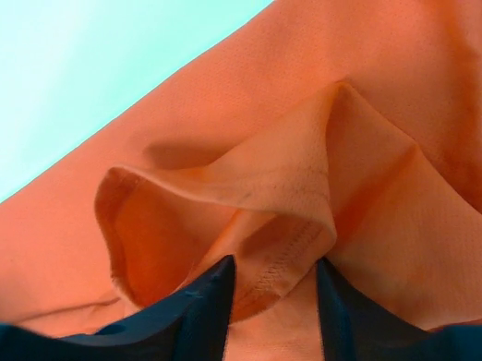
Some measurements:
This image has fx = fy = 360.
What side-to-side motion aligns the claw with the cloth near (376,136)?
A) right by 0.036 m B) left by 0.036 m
A) right by 0.036 m
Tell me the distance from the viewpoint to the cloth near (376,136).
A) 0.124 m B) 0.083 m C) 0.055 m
A) 0.124 m
